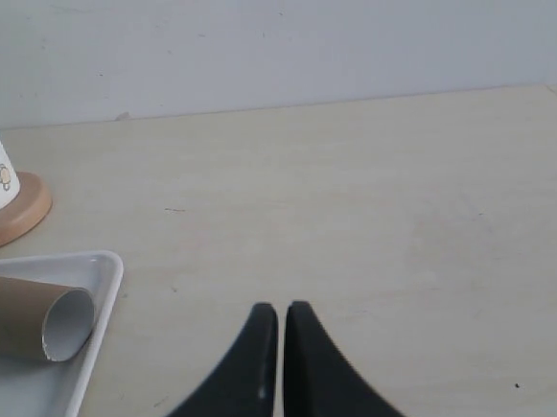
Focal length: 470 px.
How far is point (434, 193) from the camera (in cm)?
46.4
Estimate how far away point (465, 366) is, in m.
0.306
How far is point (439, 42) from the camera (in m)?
0.612
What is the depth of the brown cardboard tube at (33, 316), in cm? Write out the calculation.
Physical size: about 4.8 cm
Opposite edges: (28, 356), (39, 283)
Size in the image = sqrt((39 - 28)^2 + (356 - 283)^2) = 74 px
Depth = focal length * physical size / size in the image = 470 * 4.8 / 74 = 30.5 cm
